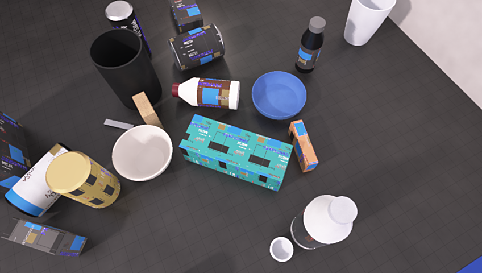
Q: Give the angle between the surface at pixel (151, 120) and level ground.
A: 90°
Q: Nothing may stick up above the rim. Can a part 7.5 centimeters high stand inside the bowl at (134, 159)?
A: no
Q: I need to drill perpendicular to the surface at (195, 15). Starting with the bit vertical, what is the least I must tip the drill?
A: 0°
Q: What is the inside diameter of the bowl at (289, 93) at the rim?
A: 10.9 centimeters
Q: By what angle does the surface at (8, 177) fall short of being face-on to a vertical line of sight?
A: 90°
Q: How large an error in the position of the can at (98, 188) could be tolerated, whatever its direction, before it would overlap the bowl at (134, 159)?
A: 1.3 centimeters
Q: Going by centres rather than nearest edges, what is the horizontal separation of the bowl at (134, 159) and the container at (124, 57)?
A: 16.4 centimeters
